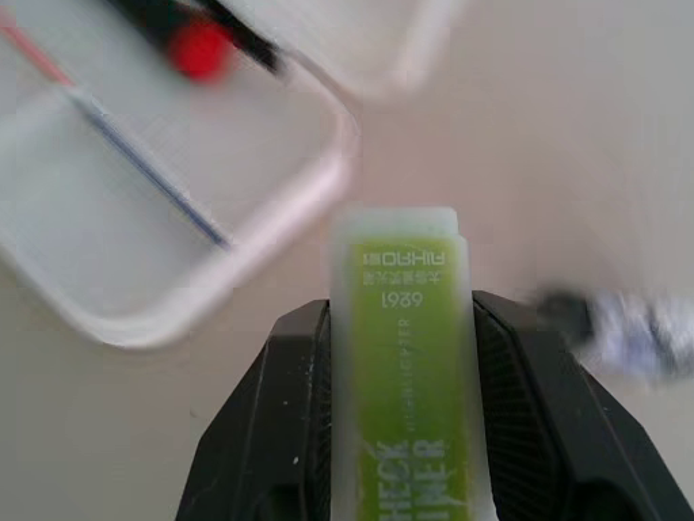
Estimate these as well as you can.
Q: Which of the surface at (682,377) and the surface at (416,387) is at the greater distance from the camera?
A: the surface at (682,377)
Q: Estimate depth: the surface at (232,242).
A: 15.1 cm
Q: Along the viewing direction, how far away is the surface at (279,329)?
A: 8.5 cm
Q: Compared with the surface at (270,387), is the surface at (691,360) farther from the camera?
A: yes
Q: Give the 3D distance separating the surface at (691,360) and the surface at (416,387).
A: 11.1 cm
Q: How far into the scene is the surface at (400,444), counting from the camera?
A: 7.8 cm
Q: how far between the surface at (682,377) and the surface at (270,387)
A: 13.2 cm
